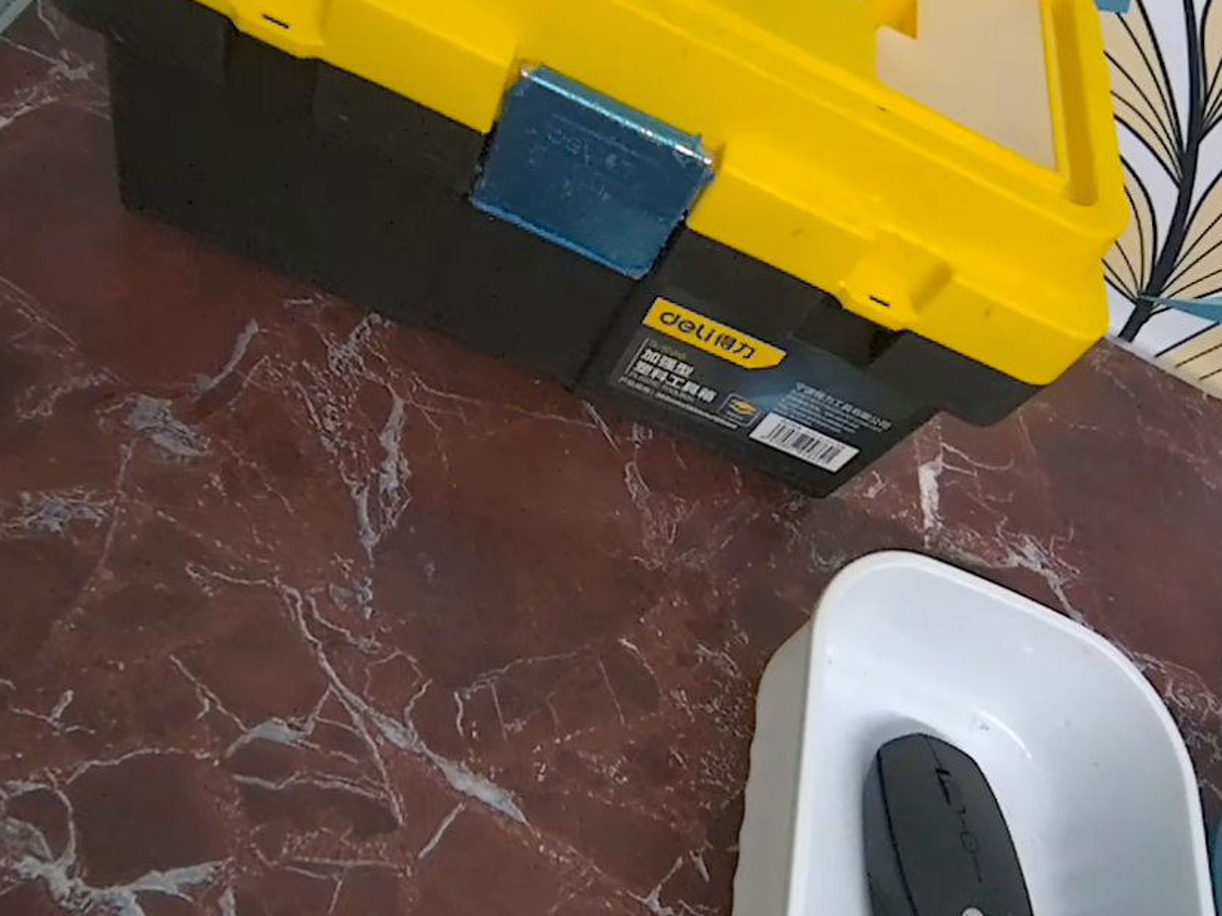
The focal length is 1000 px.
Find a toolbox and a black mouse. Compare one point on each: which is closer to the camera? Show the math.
Toolbox: at (557, 57), depth ≈ 29.5 cm
Black mouse: at (934, 830), depth ≈ 37.3 cm
Compare the depths: 29.5 < 37.3
Closer to the camera: toolbox
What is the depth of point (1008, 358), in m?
0.34
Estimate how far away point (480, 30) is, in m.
0.29
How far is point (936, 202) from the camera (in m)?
0.31
